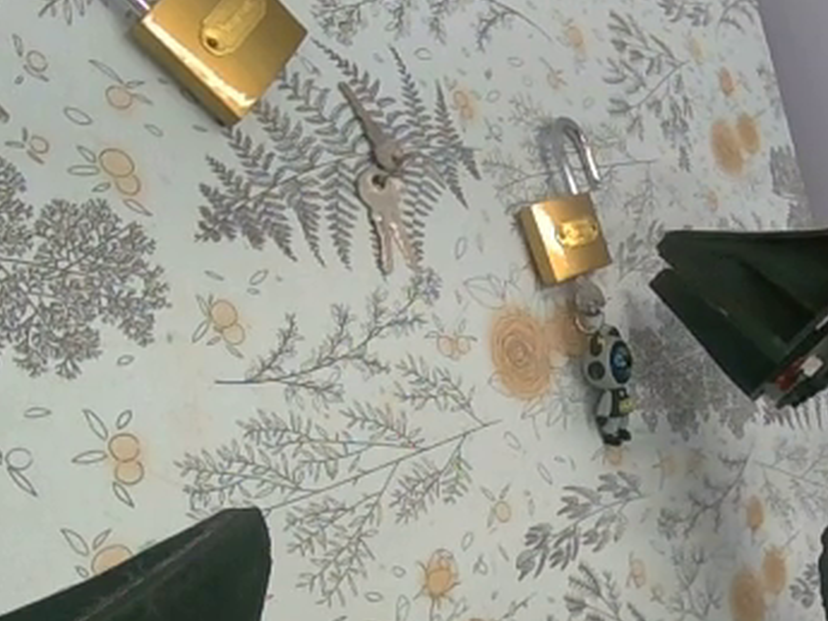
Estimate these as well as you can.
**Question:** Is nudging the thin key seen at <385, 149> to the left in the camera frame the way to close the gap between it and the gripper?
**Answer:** No

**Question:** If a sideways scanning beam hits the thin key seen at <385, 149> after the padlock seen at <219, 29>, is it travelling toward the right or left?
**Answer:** Right

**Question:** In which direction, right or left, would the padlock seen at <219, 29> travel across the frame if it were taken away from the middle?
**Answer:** Left

